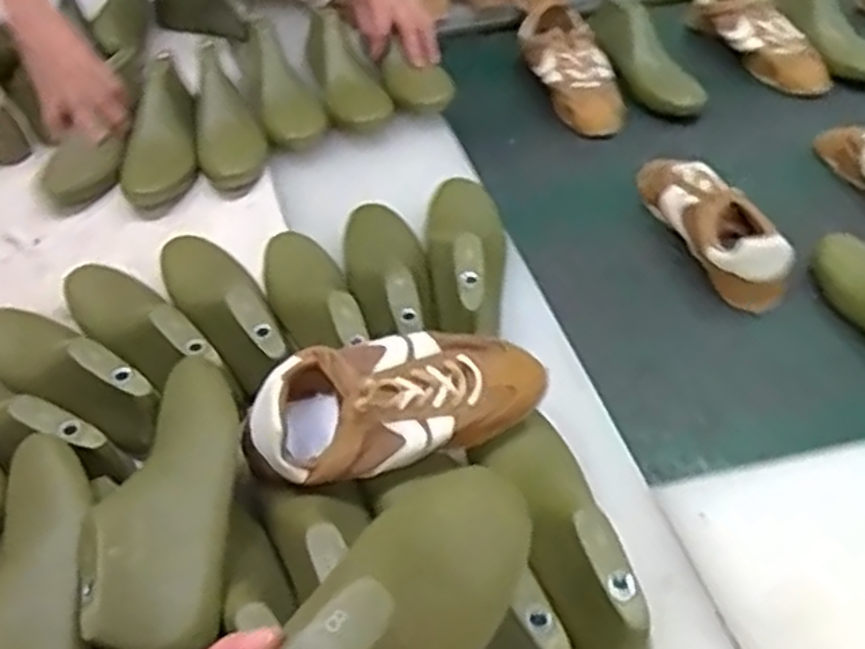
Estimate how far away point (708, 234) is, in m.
0.909
